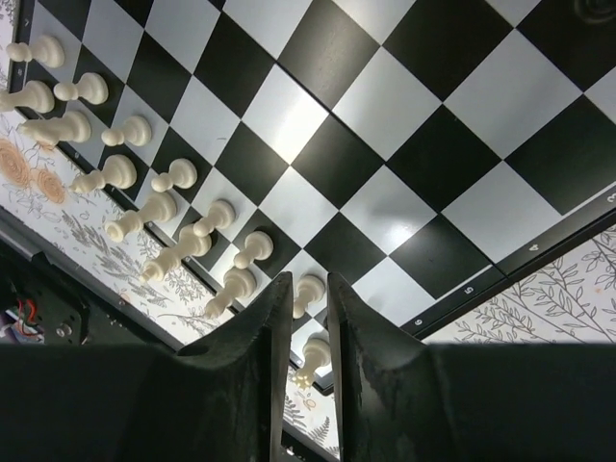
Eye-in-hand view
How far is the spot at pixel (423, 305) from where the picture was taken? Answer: 18.4 centimetres
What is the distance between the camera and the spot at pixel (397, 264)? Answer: 17.9 centimetres
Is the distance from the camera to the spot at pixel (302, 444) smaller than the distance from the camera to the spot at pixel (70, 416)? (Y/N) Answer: N
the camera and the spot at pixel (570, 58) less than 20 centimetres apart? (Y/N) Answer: Y
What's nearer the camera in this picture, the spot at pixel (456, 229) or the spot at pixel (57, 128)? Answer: the spot at pixel (456, 229)
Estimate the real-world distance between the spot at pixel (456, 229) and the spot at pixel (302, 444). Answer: 24.0 centimetres
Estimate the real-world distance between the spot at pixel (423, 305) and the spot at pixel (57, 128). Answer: 21.7 centimetres
